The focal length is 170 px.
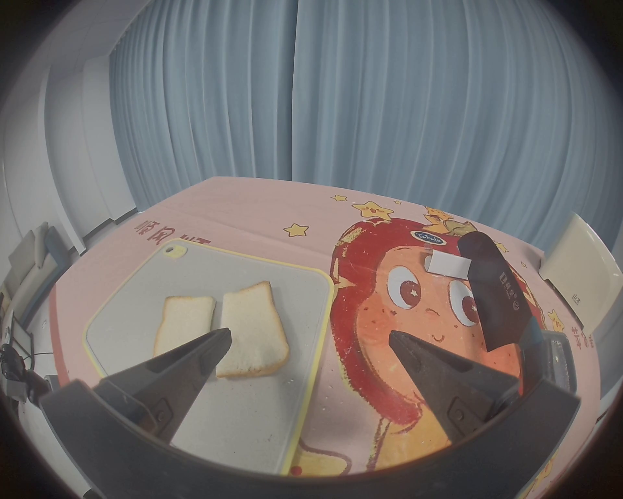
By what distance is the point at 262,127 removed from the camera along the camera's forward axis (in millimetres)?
800

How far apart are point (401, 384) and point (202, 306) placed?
0.570 feet

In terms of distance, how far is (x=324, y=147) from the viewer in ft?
2.581

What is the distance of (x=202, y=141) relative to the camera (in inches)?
38.85

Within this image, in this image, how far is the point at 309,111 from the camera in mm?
685

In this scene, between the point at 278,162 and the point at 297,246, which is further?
the point at 278,162

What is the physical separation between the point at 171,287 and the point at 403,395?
0.239 m

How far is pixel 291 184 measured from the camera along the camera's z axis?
0.414m

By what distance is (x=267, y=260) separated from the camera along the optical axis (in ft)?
0.635

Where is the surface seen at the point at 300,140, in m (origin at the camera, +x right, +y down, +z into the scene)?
(-0.057, -0.563, 0.771)

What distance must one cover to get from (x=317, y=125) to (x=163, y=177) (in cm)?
169.8

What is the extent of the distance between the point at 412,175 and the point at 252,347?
918 millimetres

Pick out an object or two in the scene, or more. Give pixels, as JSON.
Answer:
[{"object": "knife", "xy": [497, 299]}]

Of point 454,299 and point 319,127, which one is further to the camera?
point 319,127

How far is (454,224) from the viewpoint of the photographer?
297 mm

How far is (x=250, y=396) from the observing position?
0.286 ft

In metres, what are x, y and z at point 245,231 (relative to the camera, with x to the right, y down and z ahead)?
(-0.100, -0.028, 0.244)

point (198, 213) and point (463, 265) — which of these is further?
point (198, 213)
